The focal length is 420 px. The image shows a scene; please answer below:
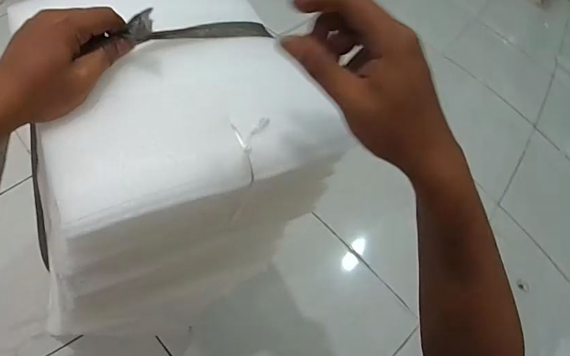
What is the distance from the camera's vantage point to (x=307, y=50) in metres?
0.270

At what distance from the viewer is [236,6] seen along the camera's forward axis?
418 mm

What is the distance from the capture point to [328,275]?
0.838 metres

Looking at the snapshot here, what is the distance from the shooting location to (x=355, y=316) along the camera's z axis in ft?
2.625

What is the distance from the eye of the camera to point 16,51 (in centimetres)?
24.6

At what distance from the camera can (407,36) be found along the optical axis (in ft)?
0.817

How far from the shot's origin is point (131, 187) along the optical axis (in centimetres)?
26.9

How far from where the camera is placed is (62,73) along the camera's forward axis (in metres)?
0.260

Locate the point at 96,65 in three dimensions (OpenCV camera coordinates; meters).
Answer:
(-0.137, -0.085, 0.284)

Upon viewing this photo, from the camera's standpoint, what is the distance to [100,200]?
25.7cm
